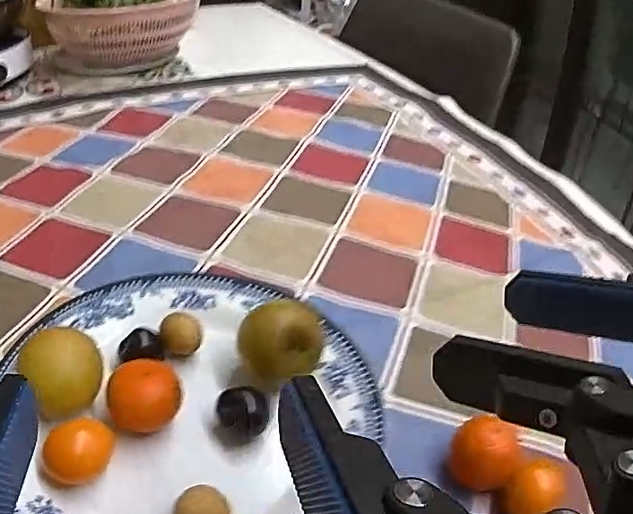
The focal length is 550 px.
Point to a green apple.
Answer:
[280, 338]

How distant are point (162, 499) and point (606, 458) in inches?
8.31

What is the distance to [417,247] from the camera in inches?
17.39

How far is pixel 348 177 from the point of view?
520 millimetres

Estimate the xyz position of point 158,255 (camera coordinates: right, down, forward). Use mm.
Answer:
(-115, -1, 392)

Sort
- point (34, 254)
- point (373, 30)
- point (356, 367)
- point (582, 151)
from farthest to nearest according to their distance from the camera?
point (582, 151) → point (373, 30) → point (34, 254) → point (356, 367)

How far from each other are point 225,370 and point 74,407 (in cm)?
9.1

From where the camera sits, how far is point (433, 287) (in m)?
0.40

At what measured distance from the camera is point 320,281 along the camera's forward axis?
39.3 centimetres

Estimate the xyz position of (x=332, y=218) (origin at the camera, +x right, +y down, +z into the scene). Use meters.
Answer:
(0.013, -0.031, 0.461)

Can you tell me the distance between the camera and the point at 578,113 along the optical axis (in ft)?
4.65

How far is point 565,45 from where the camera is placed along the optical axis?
1423mm

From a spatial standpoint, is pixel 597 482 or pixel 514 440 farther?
pixel 514 440

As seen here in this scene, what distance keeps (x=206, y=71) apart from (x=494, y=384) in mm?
698

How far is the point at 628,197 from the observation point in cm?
133.6

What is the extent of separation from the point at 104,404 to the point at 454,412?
0.20 meters

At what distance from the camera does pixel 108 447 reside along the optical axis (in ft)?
0.78

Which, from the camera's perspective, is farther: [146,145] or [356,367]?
[146,145]

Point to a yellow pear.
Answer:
(61,370)
